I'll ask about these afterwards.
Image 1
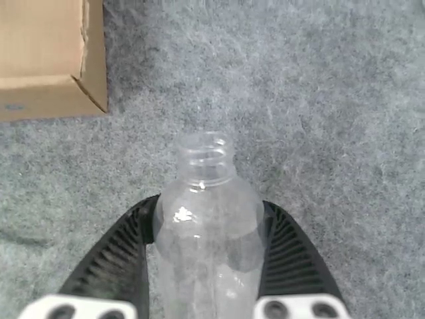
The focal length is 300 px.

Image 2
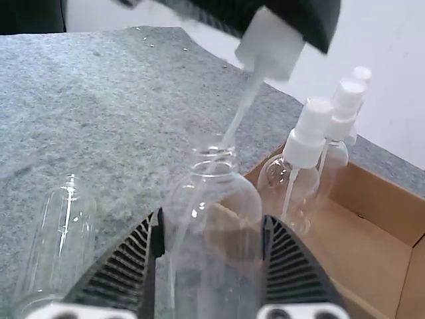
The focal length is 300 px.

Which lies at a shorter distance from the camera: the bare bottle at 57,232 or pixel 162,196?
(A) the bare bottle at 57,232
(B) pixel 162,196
A
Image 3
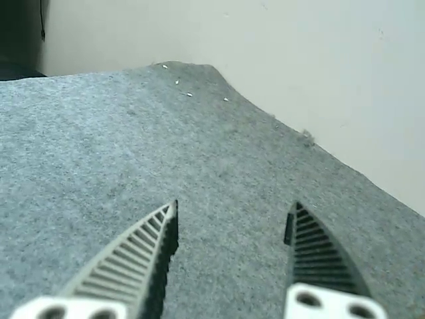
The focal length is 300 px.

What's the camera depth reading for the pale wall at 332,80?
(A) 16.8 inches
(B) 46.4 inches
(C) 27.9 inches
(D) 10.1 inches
A
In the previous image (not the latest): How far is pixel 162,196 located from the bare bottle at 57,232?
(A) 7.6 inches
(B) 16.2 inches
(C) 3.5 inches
C
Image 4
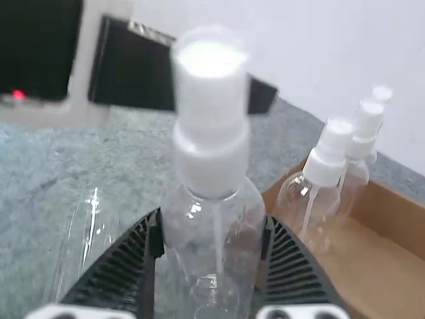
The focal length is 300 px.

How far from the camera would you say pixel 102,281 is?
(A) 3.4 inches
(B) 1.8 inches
A
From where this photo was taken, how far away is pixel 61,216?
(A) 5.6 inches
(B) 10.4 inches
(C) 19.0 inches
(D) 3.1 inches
B
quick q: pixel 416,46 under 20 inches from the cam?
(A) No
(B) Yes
B
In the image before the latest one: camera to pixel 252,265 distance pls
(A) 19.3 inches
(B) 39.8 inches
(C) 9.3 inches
C
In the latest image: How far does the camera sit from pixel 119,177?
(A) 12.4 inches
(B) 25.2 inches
A
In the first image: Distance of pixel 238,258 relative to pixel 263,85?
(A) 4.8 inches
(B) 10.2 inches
A
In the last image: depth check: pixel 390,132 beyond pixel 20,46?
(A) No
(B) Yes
B
